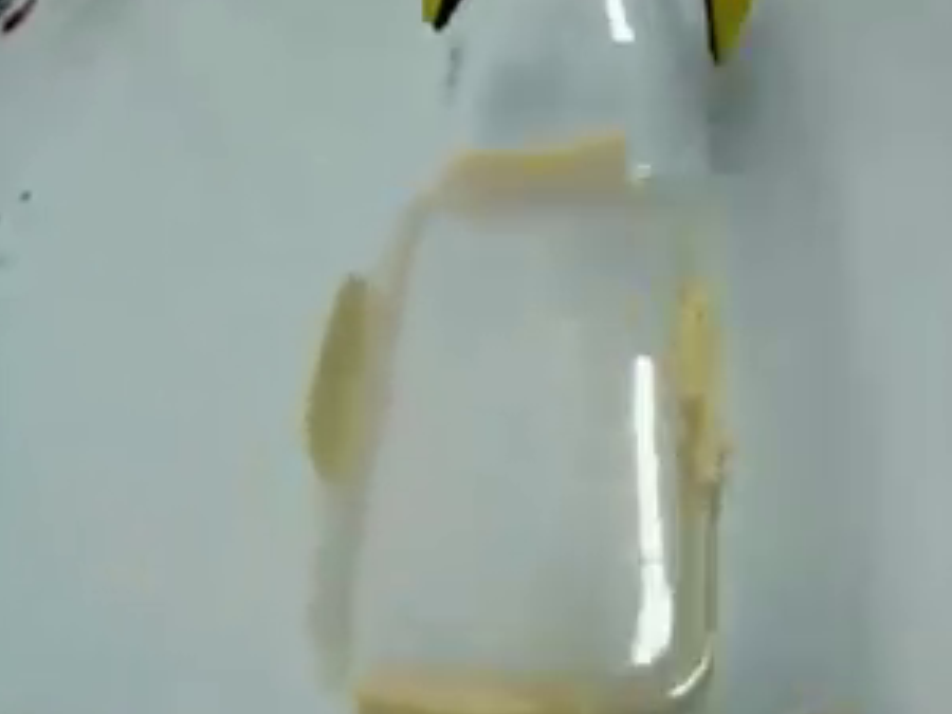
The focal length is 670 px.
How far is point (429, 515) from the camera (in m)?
0.190
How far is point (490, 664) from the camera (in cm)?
16.9
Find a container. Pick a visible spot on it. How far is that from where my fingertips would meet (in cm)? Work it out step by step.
Where the fingertips would meet: pixel (526, 690), depth ≈ 12.4 cm
Container: pixel (512, 414), depth ≈ 19.9 cm
Ahead = object depth − fingertip depth = 19.9 − 12.4 = 7.5 cm
Right of the fingertips ≈ -0.6 cm
Down from the fingertips ≈ -5.5 cm
Distance = √(ahead² + right² + down²) = √(7.5² + (-0.6)² + (-5.5)²) = 9.3 cm
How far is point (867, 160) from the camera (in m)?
0.222
